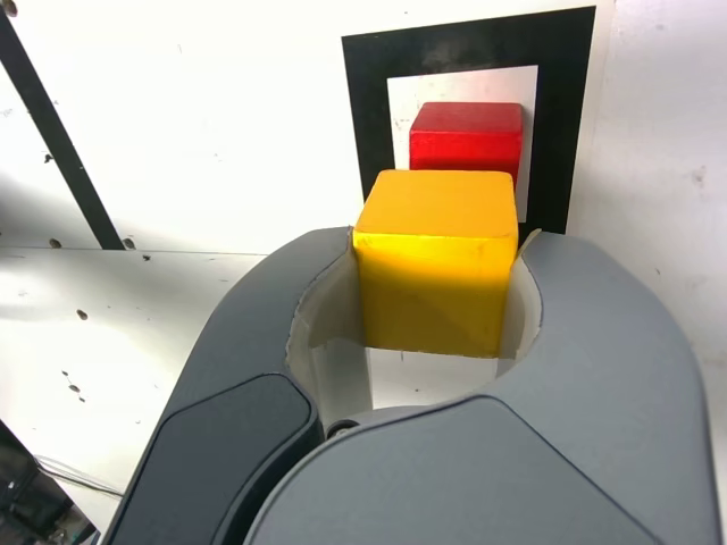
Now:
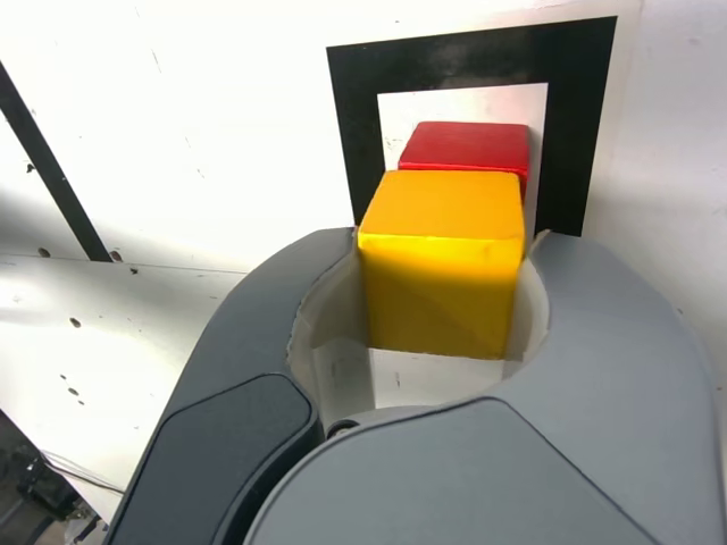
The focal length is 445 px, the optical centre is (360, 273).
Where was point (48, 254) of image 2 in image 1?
[59, 245]
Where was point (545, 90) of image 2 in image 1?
[536, 72]
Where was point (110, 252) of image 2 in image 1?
[123, 240]
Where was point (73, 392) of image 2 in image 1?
[74, 389]
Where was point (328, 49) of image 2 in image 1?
[343, 38]
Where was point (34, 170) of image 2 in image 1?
[52, 160]
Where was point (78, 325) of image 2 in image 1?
[85, 317]
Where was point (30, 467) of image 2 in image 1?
[11, 485]
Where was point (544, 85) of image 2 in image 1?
[535, 67]
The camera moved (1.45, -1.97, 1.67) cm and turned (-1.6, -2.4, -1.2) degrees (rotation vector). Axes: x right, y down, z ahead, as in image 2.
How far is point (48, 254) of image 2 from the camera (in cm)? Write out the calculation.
Match in image 1: (59, 245)
Lens distortion: small
Without the rotation = (59, 245) rotated by (1.6, 2.4, 1.2) degrees = (86, 227)
Disparity in x = 86 − 48 = 38 px
Pixels from centre = 86 − 360 = -274 px
Depth = (focal length × move right − pixels from centre × move ahead) / disparity = (445 × 1.45 − (-274) × 1.67) / 38 = (645.25 − (-457.58)) / 38 = 1102.83 / 38 = 29.0 cm
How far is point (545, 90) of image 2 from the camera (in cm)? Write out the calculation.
Match in image 1: (536, 72)
Lens distortion: small
Without the rotation = (536, 72) rotated by (1.6, 2.4, 1.2) degrees = (565, 57)
Disparity in y = 57 − 90 = -33 px
Pixels from centre = 57 − 273 = -216 px
Depth = (focal length × move down − pixels from centre × move ahead) / disparity = (445 × (-1.97) − (-216) × 1.67) / (-33) = (-876.65 − (-360.72)) / (-33) = -515.93 / (-33) = 15.6 cm
